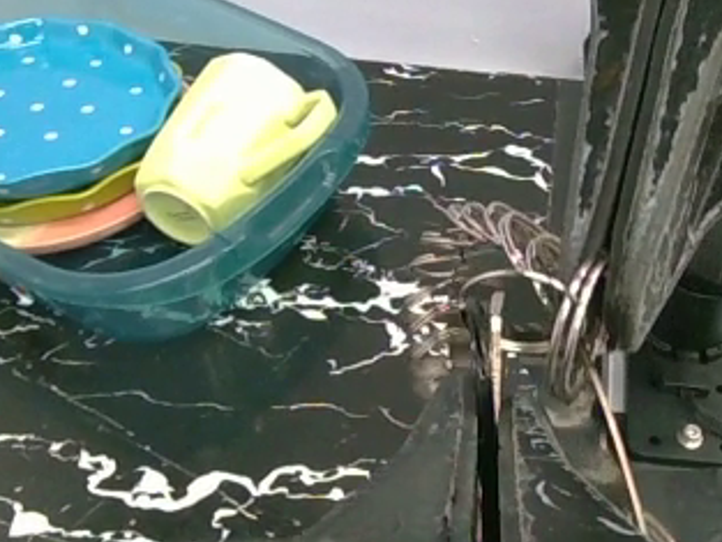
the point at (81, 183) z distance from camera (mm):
596
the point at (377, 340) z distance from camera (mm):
550
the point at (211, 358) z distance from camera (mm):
549
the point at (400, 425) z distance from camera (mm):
510
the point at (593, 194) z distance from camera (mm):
125
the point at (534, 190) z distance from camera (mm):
632
